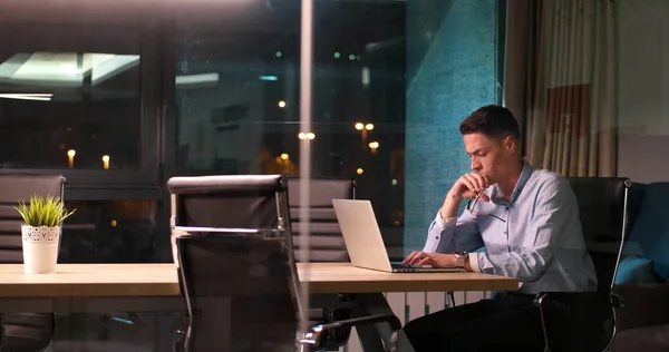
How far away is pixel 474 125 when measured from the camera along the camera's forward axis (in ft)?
11.7

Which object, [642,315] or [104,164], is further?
[104,164]

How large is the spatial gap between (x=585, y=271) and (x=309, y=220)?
3.98ft

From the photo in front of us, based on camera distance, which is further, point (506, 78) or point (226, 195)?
point (506, 78)

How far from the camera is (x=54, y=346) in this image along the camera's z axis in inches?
157

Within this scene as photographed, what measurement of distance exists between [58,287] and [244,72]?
2723 millimetres

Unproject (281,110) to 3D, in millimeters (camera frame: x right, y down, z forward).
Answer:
(-300, -370, 4836)

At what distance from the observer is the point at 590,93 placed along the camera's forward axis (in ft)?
12.2

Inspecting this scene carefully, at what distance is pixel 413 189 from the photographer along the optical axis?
14.3 feet

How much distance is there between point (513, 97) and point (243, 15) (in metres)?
2.05

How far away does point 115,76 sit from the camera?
5.32m

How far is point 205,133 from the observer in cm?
518

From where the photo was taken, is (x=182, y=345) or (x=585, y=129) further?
(x=585, y=129)

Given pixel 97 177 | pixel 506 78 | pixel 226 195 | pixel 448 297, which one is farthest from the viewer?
pixel 97 177

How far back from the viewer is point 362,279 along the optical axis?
2.76 meters

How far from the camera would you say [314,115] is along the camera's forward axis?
175 inches

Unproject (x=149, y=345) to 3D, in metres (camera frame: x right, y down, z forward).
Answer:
(-0.89, 0.82, 4.10)

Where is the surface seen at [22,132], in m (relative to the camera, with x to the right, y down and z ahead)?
(-1.89, -0.27, 5.16)

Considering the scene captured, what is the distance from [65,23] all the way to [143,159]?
3.26 feet

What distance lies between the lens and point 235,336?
2664mm

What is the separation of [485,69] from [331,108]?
0.79 metres

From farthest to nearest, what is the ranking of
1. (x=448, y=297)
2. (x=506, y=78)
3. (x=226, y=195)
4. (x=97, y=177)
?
1. (x=97, y=177)
2. (x=506, y=78)
3. (x=448, y=297)
4. (x=226, y=195)

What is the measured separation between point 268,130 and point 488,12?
58.3 inches
